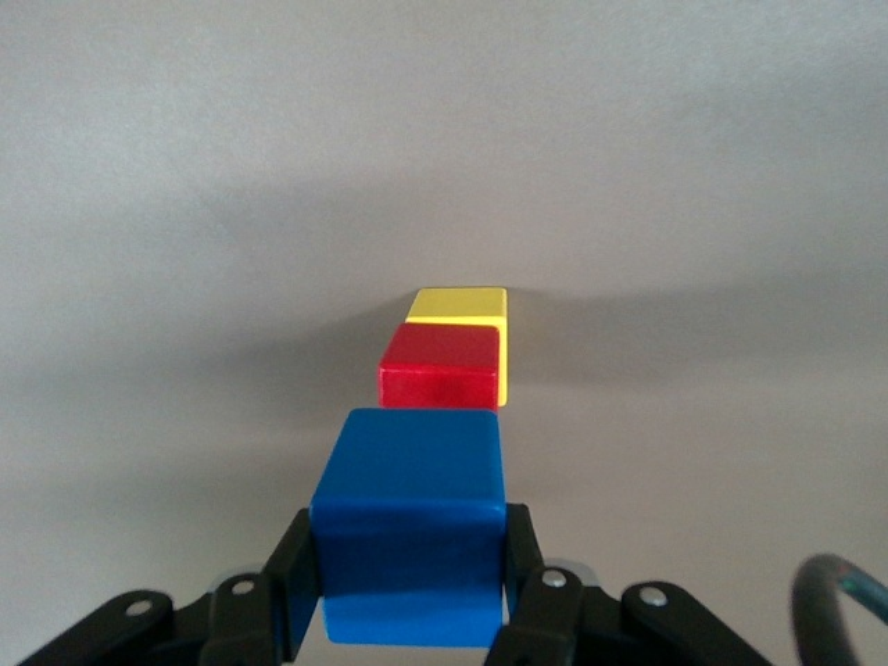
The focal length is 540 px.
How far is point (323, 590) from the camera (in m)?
0.138
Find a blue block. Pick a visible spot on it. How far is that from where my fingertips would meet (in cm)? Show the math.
Where the fingertips would meet: pixel (412, 530), depth: about 16.4 cm
Blue block: pixel (408, 505), depth: about 12.9 cm
Forward = object depth - fingertip depth = 12.9 - 16.4 = -3.5 cm
Right of the fingertips: about 0.1 cm
Down from the fingertips: about -1.9 cm
Distance = sqrt(forward^2 + right^2 + down^2) = sqrt((-3.5)^2 + 0.1^2 + (-1.9)^2) = 4.0 cm
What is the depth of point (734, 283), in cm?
28.5
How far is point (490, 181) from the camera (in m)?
0.278
